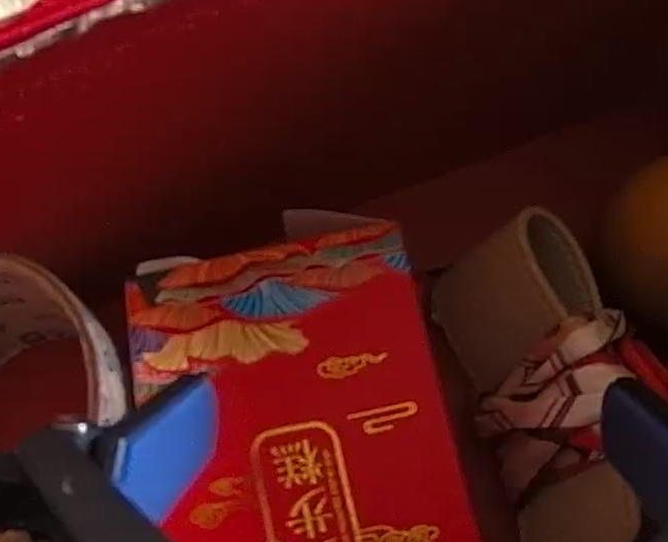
In the actual world, the spot at (308, 85) is how far from the spot at (347, 90)? roughly 0.013 meters
Tell me how much more distant the spot at (254, 432) is than the spot at (52, 492). That's about 0.106 meters.
I want to know how far the spot at (347, 90) is from the camera. 0.199 meters from the camera.
does the spot at (288, 168) sit closer to the lens than the spot at (308, 85) does Nope.
How far into the scene is the spot at (437, 89), counting from the camera? About 0.214 meters from the camera.
Range to the spot at (490, 422)? Around 0.204 meters.
The spot at (490, 422) from the spot at (288, 168), distance? That's roughly 0.093 meters.
